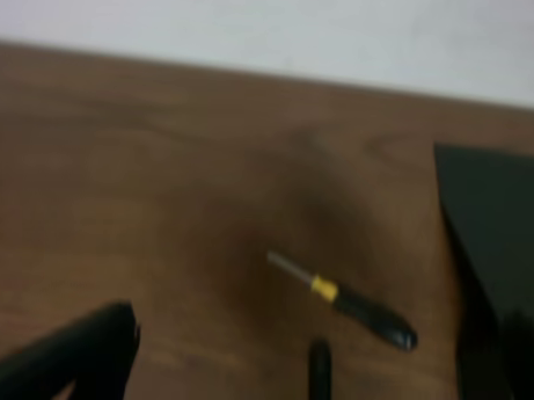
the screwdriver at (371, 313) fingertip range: 24.0 centimeters
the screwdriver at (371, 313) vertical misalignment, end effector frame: down: 16.2 centimeters
